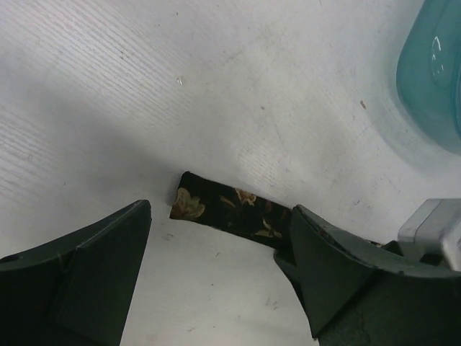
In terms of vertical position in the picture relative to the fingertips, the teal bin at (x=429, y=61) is further up.
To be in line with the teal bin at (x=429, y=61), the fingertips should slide 23.0 cm right.
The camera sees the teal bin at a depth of 31.9 cm.
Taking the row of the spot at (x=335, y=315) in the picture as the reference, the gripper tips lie above it.
